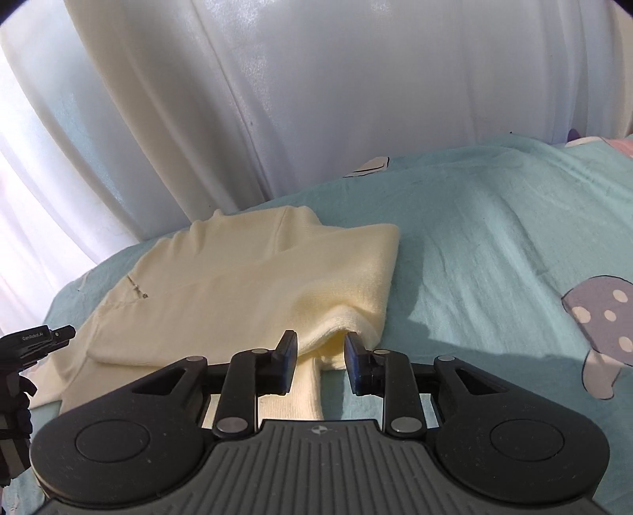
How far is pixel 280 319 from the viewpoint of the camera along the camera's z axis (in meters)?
0.216

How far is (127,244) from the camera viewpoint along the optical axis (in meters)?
0.549

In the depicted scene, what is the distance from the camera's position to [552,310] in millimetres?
144

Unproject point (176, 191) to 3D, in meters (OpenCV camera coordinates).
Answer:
(-0.220, -0.123, 0.403)

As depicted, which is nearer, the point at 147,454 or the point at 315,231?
the point at 147,454

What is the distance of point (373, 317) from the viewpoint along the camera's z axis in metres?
0.185

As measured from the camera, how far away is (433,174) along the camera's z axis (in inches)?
10.98

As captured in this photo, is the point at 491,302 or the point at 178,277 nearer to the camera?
the point at 491,302

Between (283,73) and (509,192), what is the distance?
0.341 metres

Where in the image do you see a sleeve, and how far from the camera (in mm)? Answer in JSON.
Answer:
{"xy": [309, 392], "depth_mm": 174}

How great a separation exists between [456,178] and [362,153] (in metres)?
0.211

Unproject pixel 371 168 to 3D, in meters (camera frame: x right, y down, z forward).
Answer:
(0.068, -0.133, 0.362)

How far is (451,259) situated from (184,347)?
24.5 cm

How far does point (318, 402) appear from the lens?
0.171 metres

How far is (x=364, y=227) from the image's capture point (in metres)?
0.241

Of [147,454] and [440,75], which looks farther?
[440,75]

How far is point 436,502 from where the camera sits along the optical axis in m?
0.035

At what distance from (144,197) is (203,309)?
0.336 metres
